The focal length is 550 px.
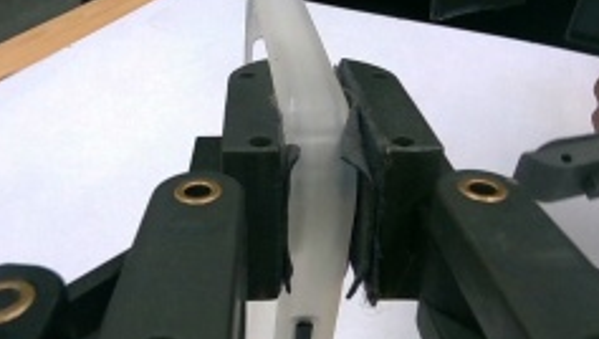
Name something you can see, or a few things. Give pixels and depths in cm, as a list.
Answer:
- case [289,92]: 10.1 cm

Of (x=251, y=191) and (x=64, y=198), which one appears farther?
(x=64, y=198)

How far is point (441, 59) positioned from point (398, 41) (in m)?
0.05

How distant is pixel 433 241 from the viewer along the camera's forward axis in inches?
3.26

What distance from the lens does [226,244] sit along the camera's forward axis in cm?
6.7

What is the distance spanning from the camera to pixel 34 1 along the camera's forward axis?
7.341ft

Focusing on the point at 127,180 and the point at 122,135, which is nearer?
the point at 127,180

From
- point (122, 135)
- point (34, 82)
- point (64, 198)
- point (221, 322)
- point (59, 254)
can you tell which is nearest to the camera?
point (221, 322)

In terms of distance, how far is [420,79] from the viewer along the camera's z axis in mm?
457

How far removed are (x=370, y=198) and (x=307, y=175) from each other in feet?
0.04

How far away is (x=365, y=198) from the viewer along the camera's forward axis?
0.09 m

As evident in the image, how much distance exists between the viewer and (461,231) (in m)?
0.07

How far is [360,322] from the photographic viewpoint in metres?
0.27

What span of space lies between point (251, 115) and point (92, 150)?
31.0 cm

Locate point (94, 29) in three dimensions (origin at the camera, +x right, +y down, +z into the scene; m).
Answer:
(-0.217, -0.148, 0.561)

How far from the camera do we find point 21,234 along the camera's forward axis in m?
0.31

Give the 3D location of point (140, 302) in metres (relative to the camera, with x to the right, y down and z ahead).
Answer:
(-0.017, 0.014, 0.058)

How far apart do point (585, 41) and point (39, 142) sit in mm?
338
